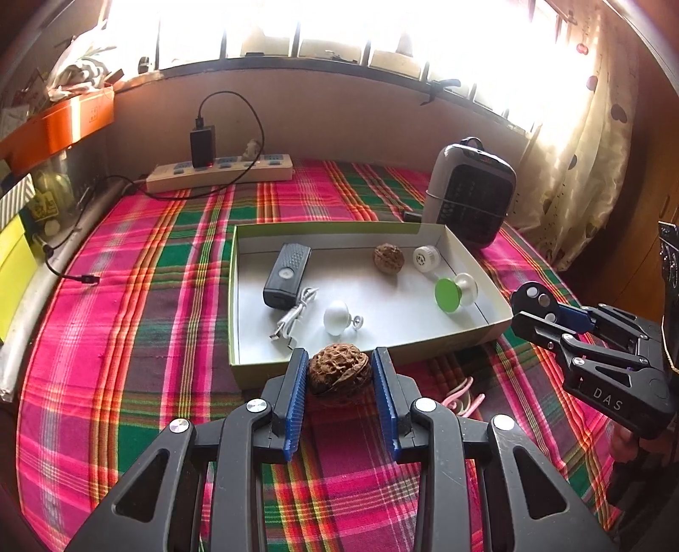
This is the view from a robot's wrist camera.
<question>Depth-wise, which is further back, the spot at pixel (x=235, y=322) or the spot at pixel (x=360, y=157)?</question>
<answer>The spot at pixel (x=360, y=157).</answer>
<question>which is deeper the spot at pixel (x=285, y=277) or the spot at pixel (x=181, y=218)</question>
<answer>I think the spot at pixel (x=181, y=218).</answer>
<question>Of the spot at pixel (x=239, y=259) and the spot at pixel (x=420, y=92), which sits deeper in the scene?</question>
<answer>The farther one is the spot at pixel (x=420, y=92).</answer>
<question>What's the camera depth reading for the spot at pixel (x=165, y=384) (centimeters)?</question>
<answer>I'd estimate 14.9 cm.</answer>
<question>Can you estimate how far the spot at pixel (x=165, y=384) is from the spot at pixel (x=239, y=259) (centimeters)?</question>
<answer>14.0 cm</answer>
